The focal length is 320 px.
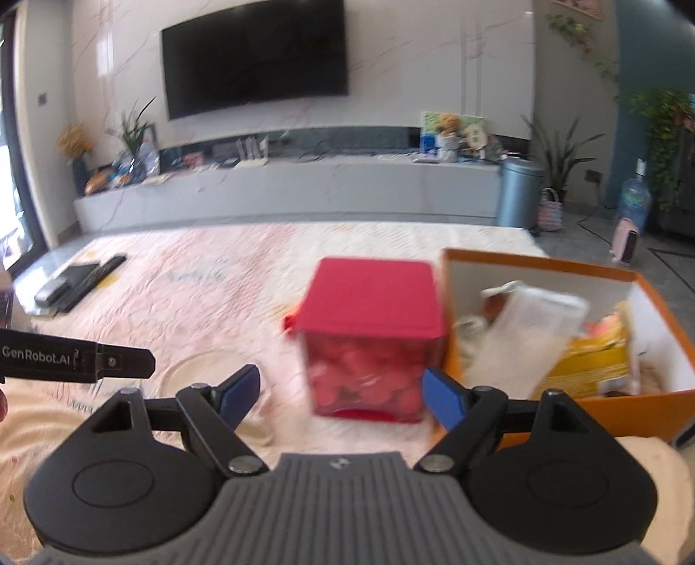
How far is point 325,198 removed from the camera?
1.828m

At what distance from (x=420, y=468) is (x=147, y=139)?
8.411ft

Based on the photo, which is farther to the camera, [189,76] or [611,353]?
[189,76]

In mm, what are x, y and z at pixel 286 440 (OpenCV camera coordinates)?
(-55, 141, 289)

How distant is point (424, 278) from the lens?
29.8 centimetres

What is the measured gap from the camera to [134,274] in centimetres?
57.6

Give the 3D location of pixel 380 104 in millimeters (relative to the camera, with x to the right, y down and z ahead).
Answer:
(223, -1130, 1708)

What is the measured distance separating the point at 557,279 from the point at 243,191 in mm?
1826

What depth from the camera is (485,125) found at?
5.589 ft

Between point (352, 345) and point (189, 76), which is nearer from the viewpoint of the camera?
point (352, 345)

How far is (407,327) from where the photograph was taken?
24.5cm

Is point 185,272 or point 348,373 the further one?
point 185,272

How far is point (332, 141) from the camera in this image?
1.882m

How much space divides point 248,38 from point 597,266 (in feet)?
6.688

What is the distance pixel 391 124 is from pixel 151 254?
5.389ft

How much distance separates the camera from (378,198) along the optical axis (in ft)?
5.921

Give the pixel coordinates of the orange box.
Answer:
(652,399)

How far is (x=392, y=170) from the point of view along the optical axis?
1709 millimetres
